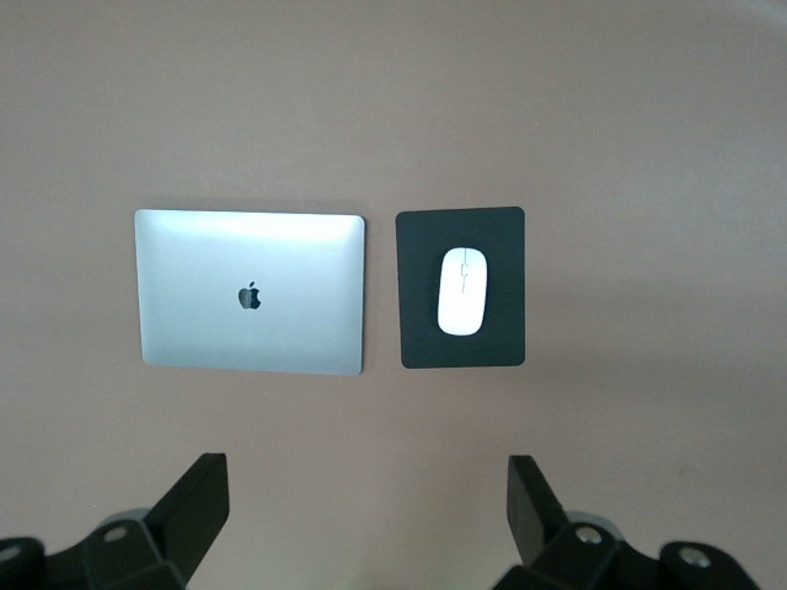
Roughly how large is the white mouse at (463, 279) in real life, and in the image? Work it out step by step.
Physical span ≈ 11.2 cm
Edges: (459, 335), (466, 248)
Span in the image = √((466 - 459)² + (335 - 248)²) = 87 px
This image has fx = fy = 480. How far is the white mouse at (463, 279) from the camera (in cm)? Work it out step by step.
Depth = focal length × physical span / span in the image = 480 × 11.2 / 87 = 61.8 cm
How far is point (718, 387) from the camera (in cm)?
62.8
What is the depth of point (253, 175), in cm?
61.6
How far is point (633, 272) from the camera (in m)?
0.611
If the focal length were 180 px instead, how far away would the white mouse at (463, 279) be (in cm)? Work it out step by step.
Depth = focal length × physical span / span in the image = 180 × 11.2 / 87 = 23.2 cm
